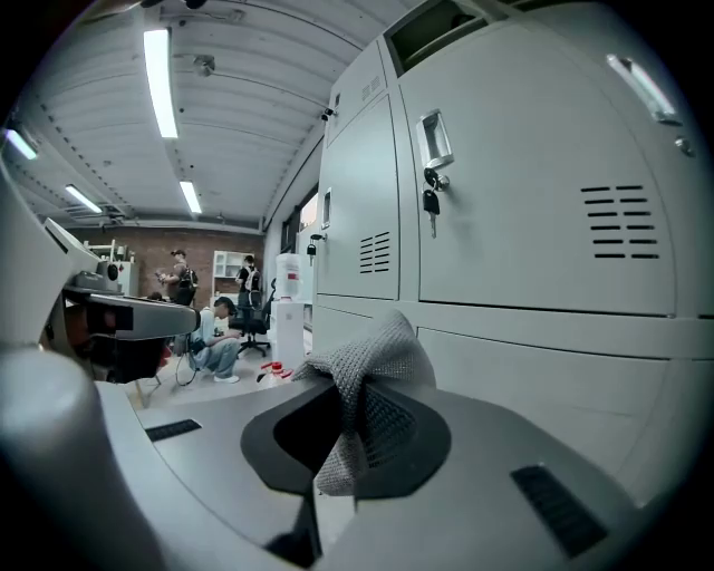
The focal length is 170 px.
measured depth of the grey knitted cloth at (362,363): 9.5 centimetres
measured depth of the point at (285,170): 275.3 centimetres
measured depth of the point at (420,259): 20.2 centimetres
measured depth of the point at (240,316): 240.3 centimetres
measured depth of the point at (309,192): 309.8 centimetres
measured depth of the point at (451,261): 16.9 centimetres
